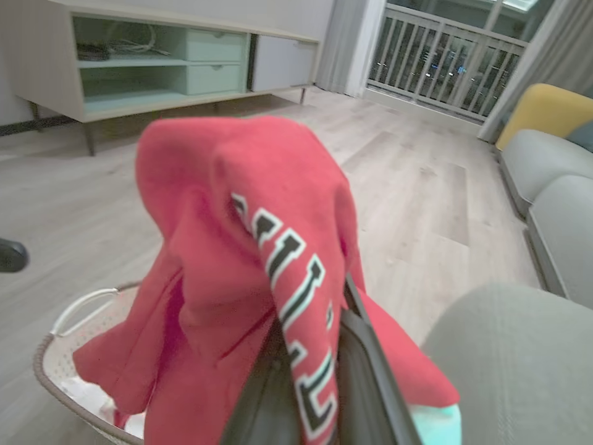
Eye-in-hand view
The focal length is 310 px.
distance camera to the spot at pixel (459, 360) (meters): 0.41
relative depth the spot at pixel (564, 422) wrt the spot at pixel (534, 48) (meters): -2.74
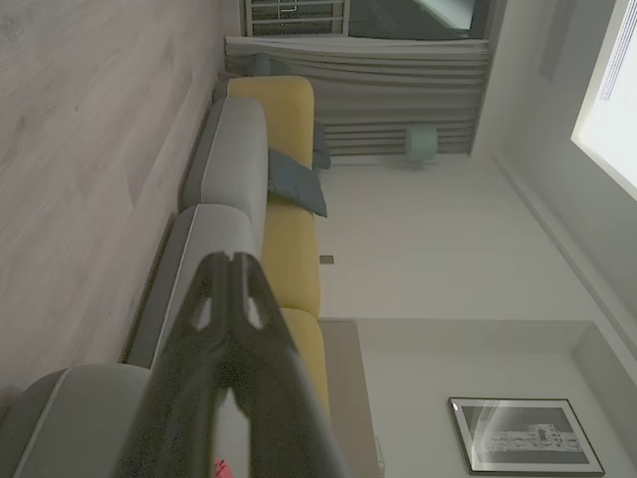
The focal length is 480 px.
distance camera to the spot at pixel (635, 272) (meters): 3.33
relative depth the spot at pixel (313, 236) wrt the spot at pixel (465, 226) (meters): -0.92
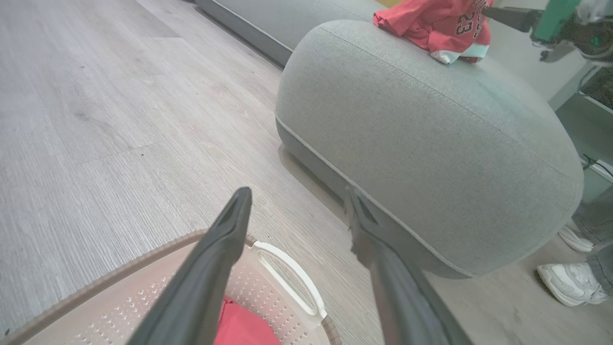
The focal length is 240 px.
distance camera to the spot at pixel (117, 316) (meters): 0.24
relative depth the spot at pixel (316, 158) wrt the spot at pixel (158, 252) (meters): 0.29
